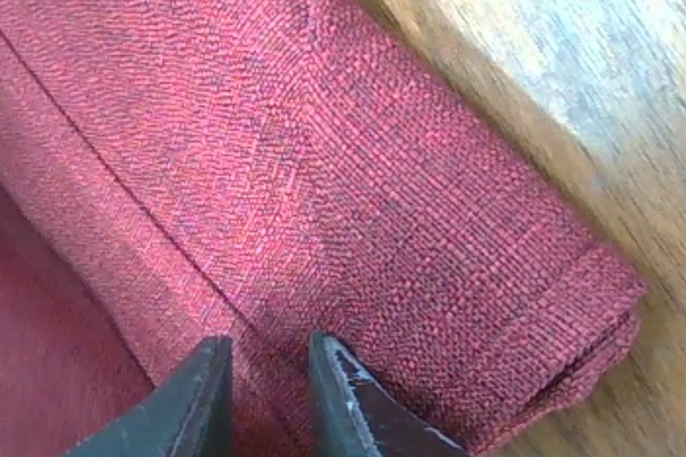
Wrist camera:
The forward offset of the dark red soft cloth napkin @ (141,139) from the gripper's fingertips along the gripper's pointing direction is 3.8 cm.
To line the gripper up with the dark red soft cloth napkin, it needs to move 2.7 cm to the left.
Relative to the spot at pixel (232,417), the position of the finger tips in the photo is higher.
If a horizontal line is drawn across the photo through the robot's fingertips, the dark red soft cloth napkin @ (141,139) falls above it.
